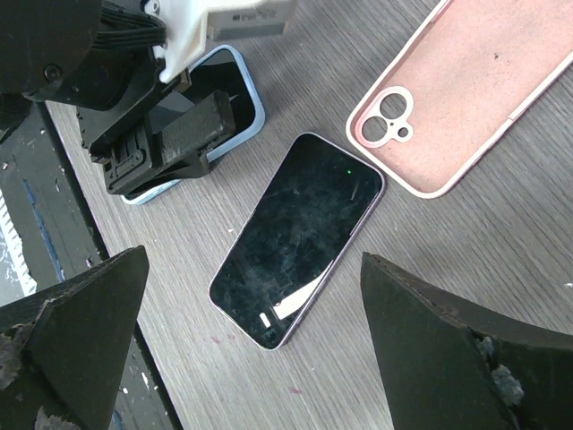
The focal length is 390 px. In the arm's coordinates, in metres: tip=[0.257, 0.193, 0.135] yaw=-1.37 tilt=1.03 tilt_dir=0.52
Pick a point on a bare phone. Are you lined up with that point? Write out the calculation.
Bare phone: at (321, 196)
Going straight down, the gripper lands at: (338, 253)
Error right in the picture ≈ -0.011 m
Error up in the picture ≈ 0.038 m
Picture right, in the arm's axes = (cos(yaw), sin(yaw)) = (cos(-1.37), sin(-1.37)) = (0.199, -0.980)
Picture up, in the arm's axes = (-sin(yaw), cos(yaw)) = (0.980, 0.199)
Move = error right · picture right + error up · picture up = -0.011 · (0.199, -0.980) + 0.038 · (0.980, 0.199) = (0.035, 0.018) m
New position = tip + move = (0.257, 0.193) + (0.035, 0.018) = (0.292, 0.211) m
Length of the move = √(0.035² + 0.018²) = 0.039 m
Lined up (within 0.02 m)? 0.039 ≥ 0.02, so no
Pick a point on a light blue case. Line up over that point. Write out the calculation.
Light blue case: at (258, 124)
Going straight down, the gripper lands at: (338, 253)
Error right in the picture ≈ -0.060 m
Error up in the picture ≈ 0.095 m
Picture right, in the arm's axes = (cos(yaw), sin(yaw)) = (cos(-1.37), sin(-1.37)) = (0.199, -0.980)
Picture up, in the arm's axes = (-sin(yaw), cos(yaw)) = (0.980, 0.199)
Move = error right · picture right + error up · picture up = -0.060 · (0.199, -0.980) + 0.095 · (0.980, 0.199) = (0.081, 0.078) m
New position = tip + move = (0.257, 0.193) + (0.081, 0.078) = (0.338, 0.271) m
Length of the move = √(0.081² + 0.078²) = 0.112 m
Lined up before moving (within 0.02 m)? 0.112 ≥ 0.02, so no
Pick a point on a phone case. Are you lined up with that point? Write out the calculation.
Phone case: at (490, 49)
Going straight down, the gripper lands at: (338, 253)
Error right in the picture ≈ 0.090 m
Error up in the picture ≈ 0.117 m
Picture right, in the arm's axes = (cos(yaw), sin(yaw)) = (cos(-1.37), sin(-1.37)) = (0.199, -0.980)
Picture up, in the arm's axes = (-sin(yaw), cos(yaw)) = (0.980, 0.199)
Move = error right · picture right + error up · picture up = 0.090 · (0.199, -0.980) + 0.117 · (0.980, 0.199) = (0.133, -0.065) m
New position = tip + move = (0.257, 0.193) + (0.133, -0.065) = (0.390, 0.128) m
Length of the move = √(0.133² + (-0.065)²) = 0.148 m
Lined up (within 0.02 m)? 0.148 ≥ 0.02, so no
